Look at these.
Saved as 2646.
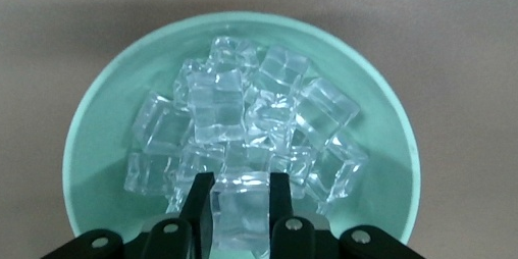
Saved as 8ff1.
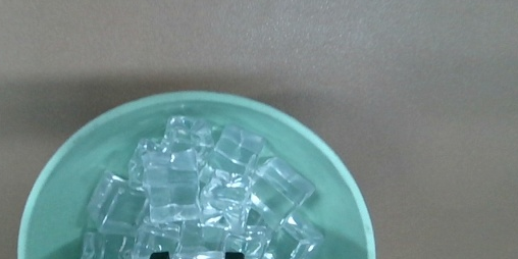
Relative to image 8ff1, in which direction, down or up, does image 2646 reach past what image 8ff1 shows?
down
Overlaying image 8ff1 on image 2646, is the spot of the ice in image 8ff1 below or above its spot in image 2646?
below
